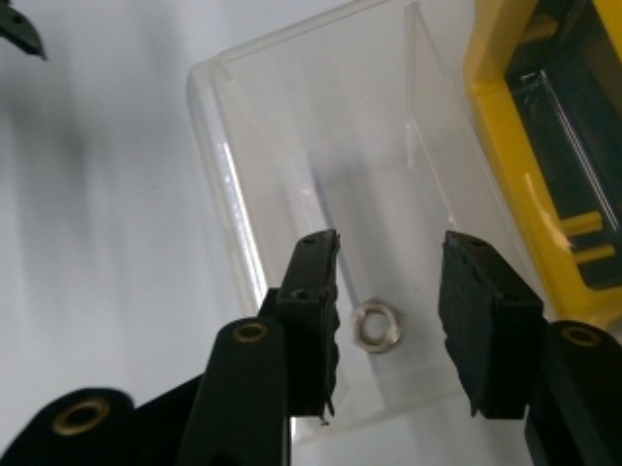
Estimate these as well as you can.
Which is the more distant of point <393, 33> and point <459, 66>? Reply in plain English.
Point <459, 66>, by depth.
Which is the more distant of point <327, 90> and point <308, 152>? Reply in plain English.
Point <308, 152>, by depth.
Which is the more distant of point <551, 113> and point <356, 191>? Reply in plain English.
Point <356, 191>, by depth.
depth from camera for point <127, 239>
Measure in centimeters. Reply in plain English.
24 centimeters from the camera.
